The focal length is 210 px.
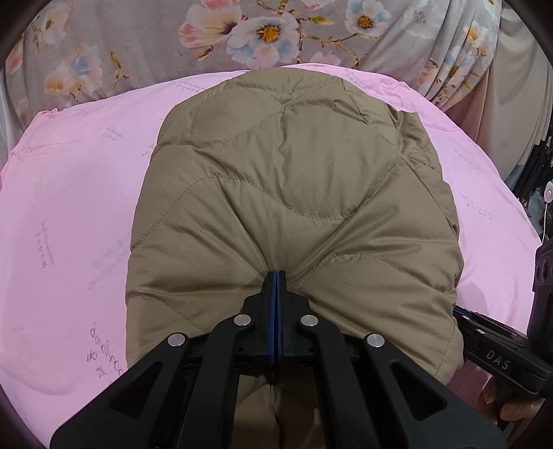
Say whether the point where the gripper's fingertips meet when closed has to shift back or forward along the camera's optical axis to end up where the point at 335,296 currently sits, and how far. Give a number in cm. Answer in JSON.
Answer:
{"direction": "back", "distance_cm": 3.2}

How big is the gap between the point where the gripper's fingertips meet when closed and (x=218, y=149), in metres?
0.092

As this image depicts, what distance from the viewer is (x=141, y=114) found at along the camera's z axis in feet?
1.218

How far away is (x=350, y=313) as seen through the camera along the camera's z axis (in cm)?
9.2

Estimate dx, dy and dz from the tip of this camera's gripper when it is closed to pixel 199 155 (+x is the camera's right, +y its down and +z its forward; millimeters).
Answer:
(-52, -81, 1)

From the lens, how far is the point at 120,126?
34.6 cm

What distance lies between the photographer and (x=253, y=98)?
0.152m

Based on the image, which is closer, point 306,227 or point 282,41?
point 306,227

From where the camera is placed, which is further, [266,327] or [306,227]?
[306,227]

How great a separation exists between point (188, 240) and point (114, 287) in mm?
119

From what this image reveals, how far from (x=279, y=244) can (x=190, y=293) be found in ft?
0.181

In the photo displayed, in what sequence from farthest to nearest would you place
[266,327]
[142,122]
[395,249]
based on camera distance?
[142,122], [395,249], [266,327]

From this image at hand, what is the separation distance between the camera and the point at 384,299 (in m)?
0.090

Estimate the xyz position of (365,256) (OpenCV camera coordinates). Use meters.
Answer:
(0.048, 0.017, 0.106)

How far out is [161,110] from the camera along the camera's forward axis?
37.7 centimetres

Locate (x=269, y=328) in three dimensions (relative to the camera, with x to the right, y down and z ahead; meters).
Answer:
(-0.003, 0.039, 0.073)

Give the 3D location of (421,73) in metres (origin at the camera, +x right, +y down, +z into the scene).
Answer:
(0.564, -0.585, 0.513)

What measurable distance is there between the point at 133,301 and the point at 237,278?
6.4cm

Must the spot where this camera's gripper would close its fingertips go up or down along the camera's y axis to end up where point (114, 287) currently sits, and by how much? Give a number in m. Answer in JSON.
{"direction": "down", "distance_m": 0.023}

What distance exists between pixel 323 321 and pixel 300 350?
15mm

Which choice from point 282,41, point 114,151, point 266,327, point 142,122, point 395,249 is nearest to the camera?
point 266,327

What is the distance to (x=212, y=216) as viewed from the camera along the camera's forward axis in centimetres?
11.4

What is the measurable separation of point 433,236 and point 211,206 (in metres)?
0.137

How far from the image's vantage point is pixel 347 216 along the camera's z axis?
11.8 cm

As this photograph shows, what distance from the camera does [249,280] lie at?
0.108 m

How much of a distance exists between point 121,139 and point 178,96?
178 millimetres

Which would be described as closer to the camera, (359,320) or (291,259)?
(359,320)
